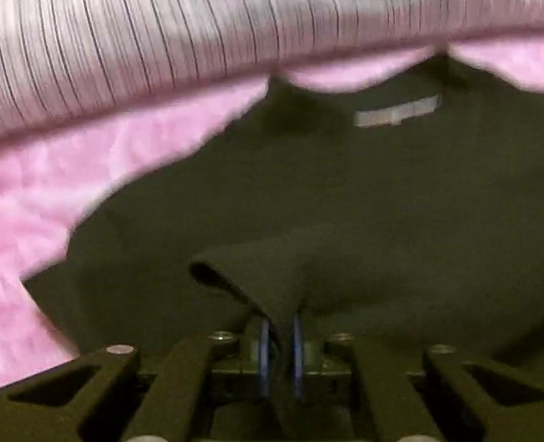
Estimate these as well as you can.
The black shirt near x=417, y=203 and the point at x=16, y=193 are 10.2 inches apart.
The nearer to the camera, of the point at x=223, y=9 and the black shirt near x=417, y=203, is the black shirt near x=417, y=203.
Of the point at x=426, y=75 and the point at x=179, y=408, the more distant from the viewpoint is the point at x=426, y=75.
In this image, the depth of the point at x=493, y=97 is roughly 13.3 inches.
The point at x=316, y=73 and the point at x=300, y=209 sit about 6.6 inches from each other.
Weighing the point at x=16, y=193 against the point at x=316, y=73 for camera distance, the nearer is the point at x=16, y=193.
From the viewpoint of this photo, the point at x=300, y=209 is 10.1 inches away.
